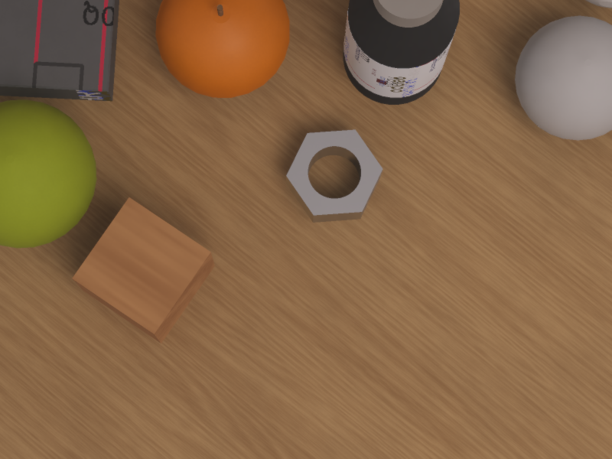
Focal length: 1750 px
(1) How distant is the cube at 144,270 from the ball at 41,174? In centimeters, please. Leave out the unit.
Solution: 6.2
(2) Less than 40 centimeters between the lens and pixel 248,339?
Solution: No
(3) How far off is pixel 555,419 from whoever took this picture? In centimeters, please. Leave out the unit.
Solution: 80.6
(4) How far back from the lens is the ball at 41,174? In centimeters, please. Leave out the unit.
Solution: 75.7
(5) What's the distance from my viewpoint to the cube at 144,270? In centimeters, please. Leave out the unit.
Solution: 77.0
